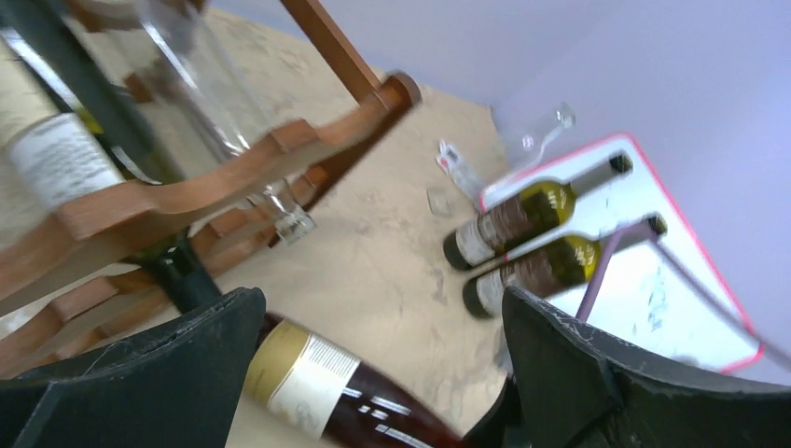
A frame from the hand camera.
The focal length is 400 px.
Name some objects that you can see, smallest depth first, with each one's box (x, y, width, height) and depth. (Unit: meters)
- wooden wine rack: [0, 0, 421, 377], 0.134 m
- green wine bottle: [0, 28, 221, 285], 0.208 m
- clear glass bottle: [107, 0, 208, 244], 0.293 m
- green wine bottle: [463, 215, 204, 103], 0.508 m
- green wine bottle: [443, 154, 189, 117], 0.525 m
- white board with red edge: [479, 133, 283, 238], 0.647 m

